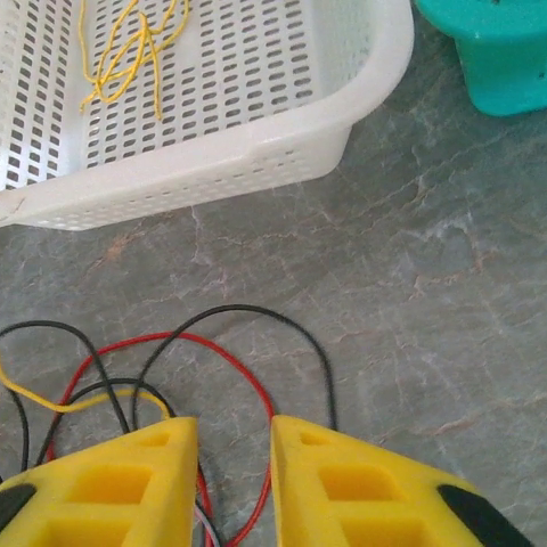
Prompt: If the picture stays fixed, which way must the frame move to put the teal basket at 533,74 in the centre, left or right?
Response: right

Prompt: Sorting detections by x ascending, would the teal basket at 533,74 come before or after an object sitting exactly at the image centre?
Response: after

